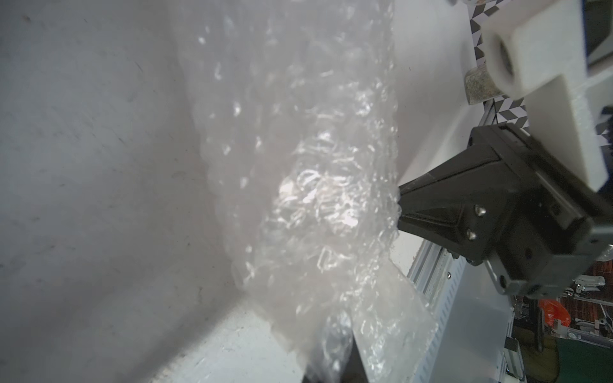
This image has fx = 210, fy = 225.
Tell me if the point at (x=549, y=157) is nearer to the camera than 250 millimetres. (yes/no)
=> yes
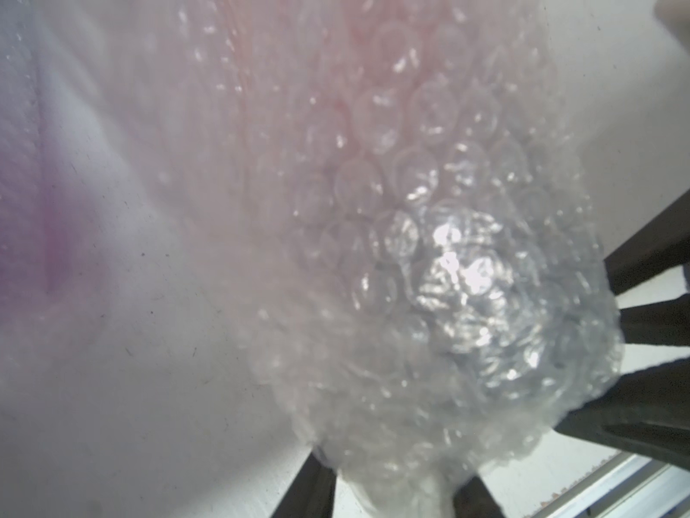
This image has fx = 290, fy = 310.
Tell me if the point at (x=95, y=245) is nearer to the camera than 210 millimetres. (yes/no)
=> yes
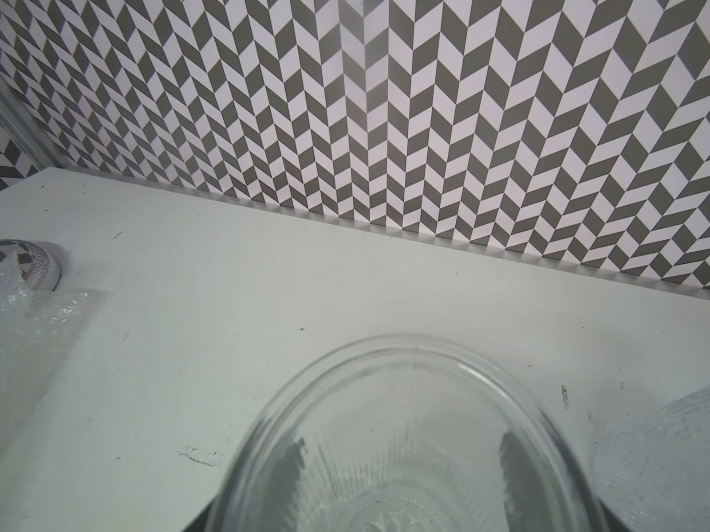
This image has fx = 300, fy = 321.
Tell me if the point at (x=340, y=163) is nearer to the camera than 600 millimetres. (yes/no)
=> yes
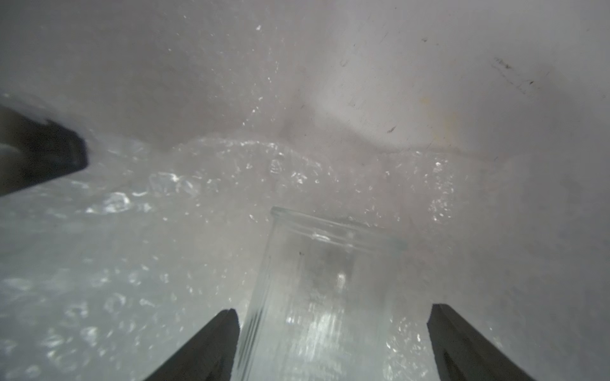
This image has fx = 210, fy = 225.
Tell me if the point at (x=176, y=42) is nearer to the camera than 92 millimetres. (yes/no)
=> no
